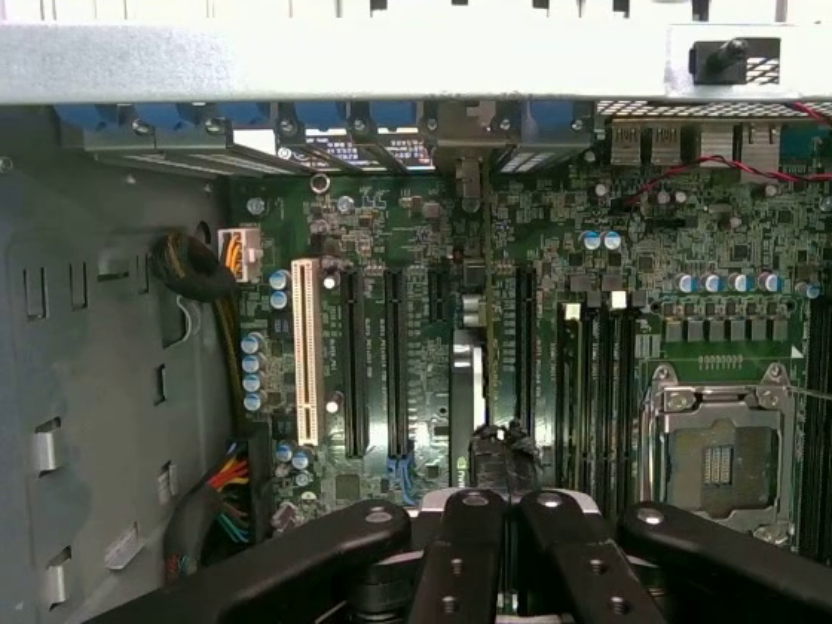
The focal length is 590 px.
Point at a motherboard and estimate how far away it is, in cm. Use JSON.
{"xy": [614, 320], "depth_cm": 27.6}
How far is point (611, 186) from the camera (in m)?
0.273
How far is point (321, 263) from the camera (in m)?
0.267
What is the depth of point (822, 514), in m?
0.290
